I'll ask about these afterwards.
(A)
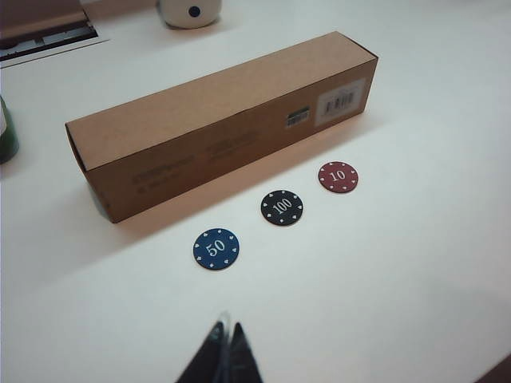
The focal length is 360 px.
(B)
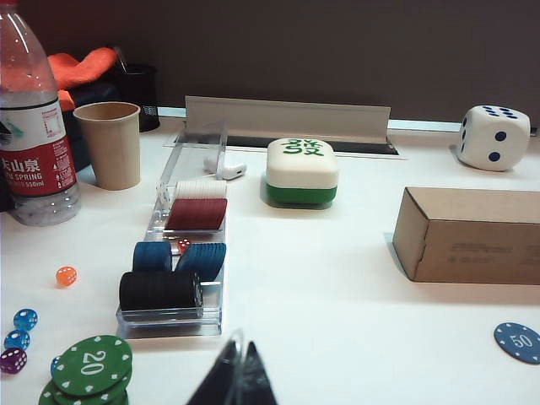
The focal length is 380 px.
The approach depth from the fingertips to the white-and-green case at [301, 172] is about 0.333 metres.
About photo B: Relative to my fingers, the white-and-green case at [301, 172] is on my right.
